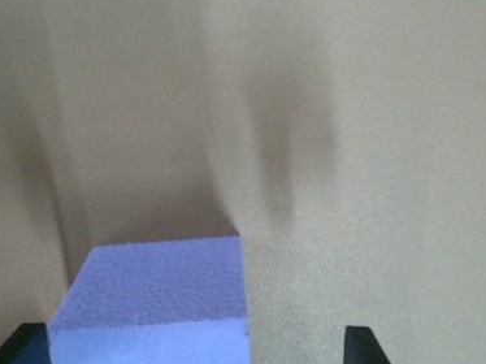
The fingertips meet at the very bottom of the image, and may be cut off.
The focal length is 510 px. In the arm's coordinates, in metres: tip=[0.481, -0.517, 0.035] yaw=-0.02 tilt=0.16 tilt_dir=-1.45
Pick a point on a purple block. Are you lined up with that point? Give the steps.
Purple block: at (150, 328)
Spot straight below the gripper: (196, 354)
Error right in the image: about -0.011 m
Error up in the image: about 0.022 m
Image right, in the arm's axes = (cos(yaw), sin(yaw)) = (cos(-0.02), sin(-0.02)) = (1.000, -0.020)
Image up, in the arm's axes = (-sin(yaw), cos(yaw)) = (0.020, 1.000)
Move = error right * image right + error up * image up = -0.011 * (1.000, -0.020) + 0.022 * (0.020, 1.000) = (-0.011, 0.022) m
Goal = tip + move = (0.481, -0.517) + (-0.011, 0.022) = (0.470, -0.495) m
Length of the move = sqrt((-0.011)^2 + 0.022^2) = 0.025 m
Lined up (within 0.02 m)? 0.025 >= 0.02, so no
